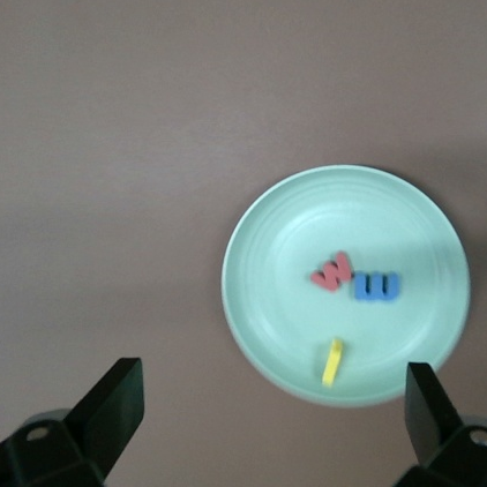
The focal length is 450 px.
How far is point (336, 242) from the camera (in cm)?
37.9
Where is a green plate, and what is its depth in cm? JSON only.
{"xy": [360, 210], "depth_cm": 37.1}
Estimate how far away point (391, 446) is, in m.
0.402
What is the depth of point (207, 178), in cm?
39.1
